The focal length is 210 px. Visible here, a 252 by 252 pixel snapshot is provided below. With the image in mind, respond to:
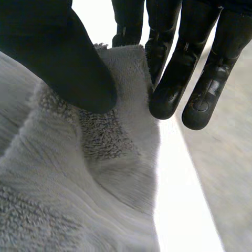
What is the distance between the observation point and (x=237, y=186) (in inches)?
21.61

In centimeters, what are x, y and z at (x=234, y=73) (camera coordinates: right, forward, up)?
(37.7, 69.8, 18.1)

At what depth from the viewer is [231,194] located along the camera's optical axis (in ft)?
1.801

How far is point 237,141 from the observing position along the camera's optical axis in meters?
0.598

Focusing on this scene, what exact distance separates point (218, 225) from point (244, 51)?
1.910 ft

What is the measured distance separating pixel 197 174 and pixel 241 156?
13.6 cm

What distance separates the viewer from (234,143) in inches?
23.65

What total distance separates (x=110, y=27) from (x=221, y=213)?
631 millimetres

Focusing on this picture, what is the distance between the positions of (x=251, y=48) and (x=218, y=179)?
1.548ft

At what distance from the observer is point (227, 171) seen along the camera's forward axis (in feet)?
1.908

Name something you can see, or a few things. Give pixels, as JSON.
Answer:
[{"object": "towel", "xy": [98, 174]}]

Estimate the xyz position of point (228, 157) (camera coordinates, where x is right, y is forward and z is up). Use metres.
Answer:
(0.301, 0.595, -0.092)

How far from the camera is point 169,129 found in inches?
25.81

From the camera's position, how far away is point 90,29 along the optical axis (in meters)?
0.552

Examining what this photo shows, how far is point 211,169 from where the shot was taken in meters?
0.612
